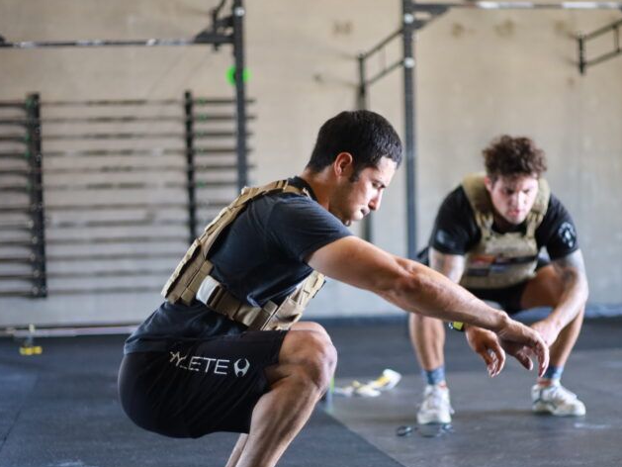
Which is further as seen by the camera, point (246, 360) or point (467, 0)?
point (467, 0)

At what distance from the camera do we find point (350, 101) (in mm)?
8671

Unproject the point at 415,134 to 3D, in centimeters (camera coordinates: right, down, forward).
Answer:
(88, -84, 850)

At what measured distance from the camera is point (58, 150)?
27.4 ft

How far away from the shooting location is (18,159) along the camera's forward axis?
836cm

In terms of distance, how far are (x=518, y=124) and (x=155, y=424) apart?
23.0ft

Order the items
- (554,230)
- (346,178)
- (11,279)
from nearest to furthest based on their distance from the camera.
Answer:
(346,178)
(554,230)
(11,279)

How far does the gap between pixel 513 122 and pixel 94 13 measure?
3.66m

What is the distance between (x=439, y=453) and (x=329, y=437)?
52cm

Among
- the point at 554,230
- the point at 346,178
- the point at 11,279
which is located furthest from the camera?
the point at 11,279

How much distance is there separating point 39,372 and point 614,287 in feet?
17.1

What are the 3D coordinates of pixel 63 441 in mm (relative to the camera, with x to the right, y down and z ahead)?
(-884, 746, 3647)

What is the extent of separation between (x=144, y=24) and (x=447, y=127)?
8.82 ft

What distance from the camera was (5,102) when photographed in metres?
8.30

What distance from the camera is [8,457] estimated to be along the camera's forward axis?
3369 millimetres

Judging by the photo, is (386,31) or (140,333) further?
(386,31)

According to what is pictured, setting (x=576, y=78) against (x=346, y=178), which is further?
(x=576, y=78)

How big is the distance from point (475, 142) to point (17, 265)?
13.1ft

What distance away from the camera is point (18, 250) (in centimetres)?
838

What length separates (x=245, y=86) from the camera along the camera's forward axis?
8.38 meters

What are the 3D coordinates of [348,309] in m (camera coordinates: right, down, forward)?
(0.32, 0.65, 8.67)

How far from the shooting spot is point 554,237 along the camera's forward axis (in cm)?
373

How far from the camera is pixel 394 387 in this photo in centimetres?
482
